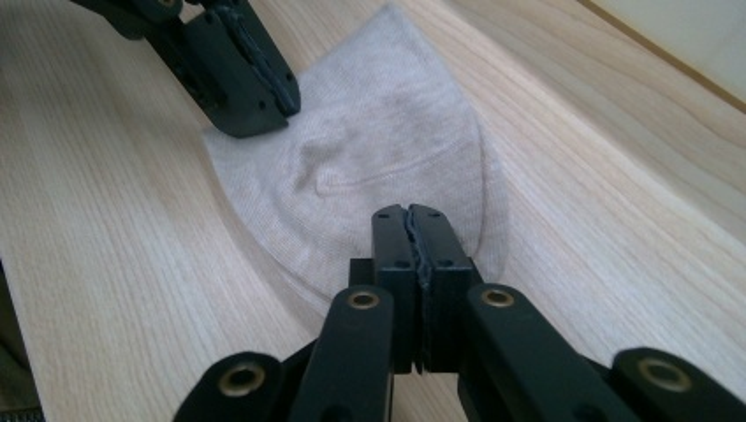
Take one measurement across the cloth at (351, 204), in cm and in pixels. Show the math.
Physical size ≈ 8.2 cm
Edge pixels: (275, 257), (476, 118)
Size in the image = √((476 − 275)² + (257 − 118)²) = 244 px
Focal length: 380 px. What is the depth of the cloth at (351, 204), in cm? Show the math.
Distance from the camera = focal length × physical size ÷ size in the image = 380 × 8.2 ÷ 244 = 12.8 cm
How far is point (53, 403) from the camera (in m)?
0.113
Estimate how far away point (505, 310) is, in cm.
6.1
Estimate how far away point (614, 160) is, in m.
0.131
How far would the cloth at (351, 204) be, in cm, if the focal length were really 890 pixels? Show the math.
Distance from the camera = focal length × physical size ÷ size in the image = 890 × 8.2 ÷ 244 = 29.9 cm
